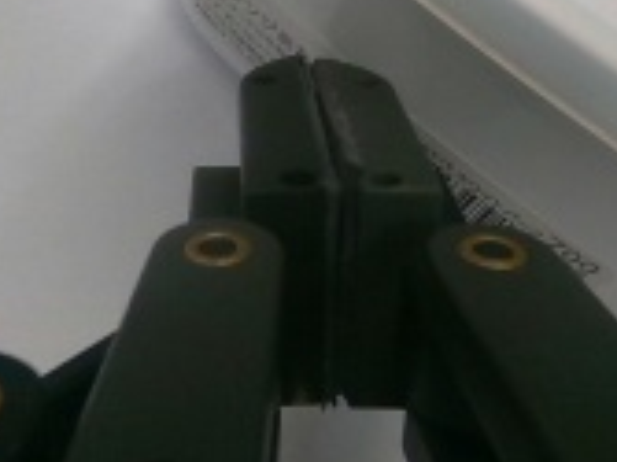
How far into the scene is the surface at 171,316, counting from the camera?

Around 68 mm

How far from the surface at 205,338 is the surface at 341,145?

Around 31 mm

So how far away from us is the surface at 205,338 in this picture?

Around 65 mm

